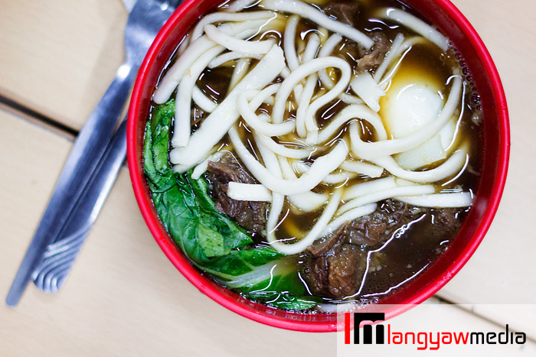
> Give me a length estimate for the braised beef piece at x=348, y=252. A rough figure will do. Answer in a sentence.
Physically, the braised beef piece at x=348, y=252 is about 2 in in length.
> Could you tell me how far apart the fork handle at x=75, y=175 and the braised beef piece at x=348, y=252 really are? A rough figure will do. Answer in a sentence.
The distance from the fork handle at x=75, y=175 to the braised beef piece at x=348, y=252 is 6 in.
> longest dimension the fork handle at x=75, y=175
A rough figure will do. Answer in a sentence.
The span of the fork handle at x=75, y=175 along its longest direction is 5 in.
